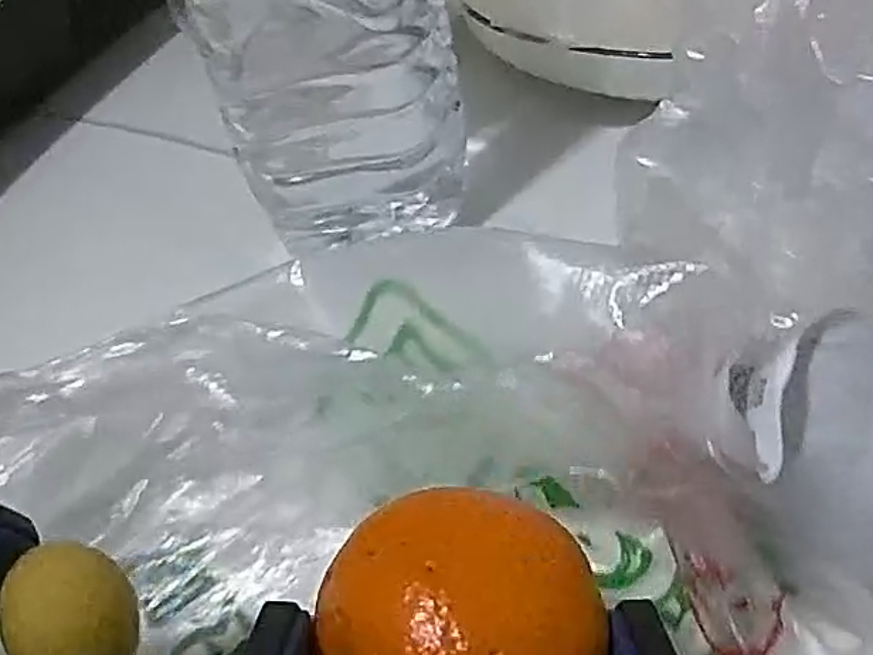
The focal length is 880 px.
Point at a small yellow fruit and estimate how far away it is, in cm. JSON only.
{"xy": [61, 607], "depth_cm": 11.7}
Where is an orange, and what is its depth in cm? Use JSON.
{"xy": [464, 627], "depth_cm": 10.4}
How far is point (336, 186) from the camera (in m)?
0.240
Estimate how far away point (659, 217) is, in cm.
16.3
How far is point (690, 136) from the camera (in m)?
0.155
